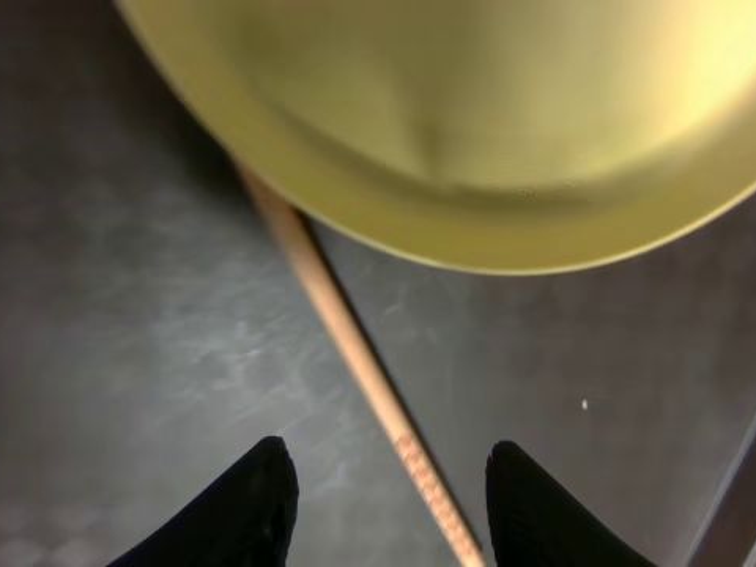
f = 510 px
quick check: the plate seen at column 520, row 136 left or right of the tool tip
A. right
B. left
A

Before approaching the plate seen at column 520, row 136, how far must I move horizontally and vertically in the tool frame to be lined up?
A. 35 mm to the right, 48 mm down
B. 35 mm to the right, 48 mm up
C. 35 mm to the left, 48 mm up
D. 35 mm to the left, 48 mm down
B

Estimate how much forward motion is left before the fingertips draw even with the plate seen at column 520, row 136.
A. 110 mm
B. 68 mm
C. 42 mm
B

